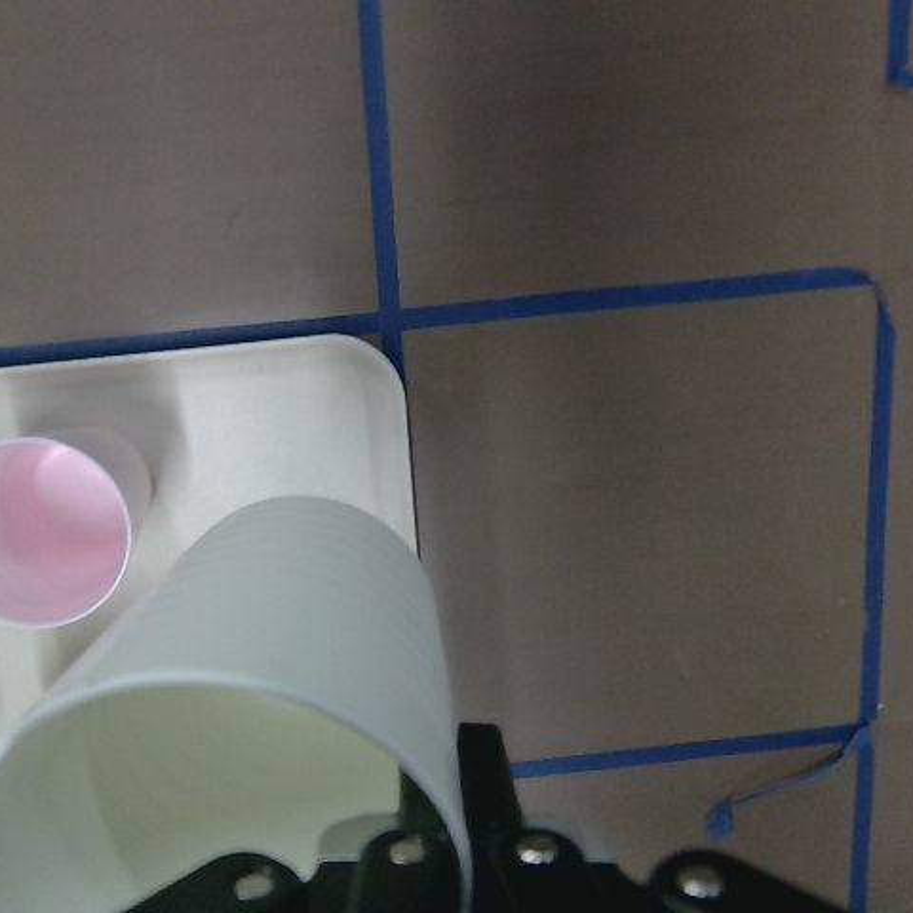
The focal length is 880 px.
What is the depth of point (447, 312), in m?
0.419
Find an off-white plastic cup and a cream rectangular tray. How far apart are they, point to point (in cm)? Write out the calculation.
Off-white plastic cup: at (250, 712), depth ≈ 19.1 cm
Cream rectangular tray: at (238, 427), depth ≈ 42.3 cm
Gap in the image plane ≈ 8.3 cm
Depth gap = 42.3 - 19.1 = 23.2 cm
Total distance = sqrt(gap in the image plane^2 + depth gap^2) = sqrt(8.3^2 + 23.2^2) = 24.6 cm
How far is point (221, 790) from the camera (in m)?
0.176
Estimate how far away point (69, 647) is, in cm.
44.0
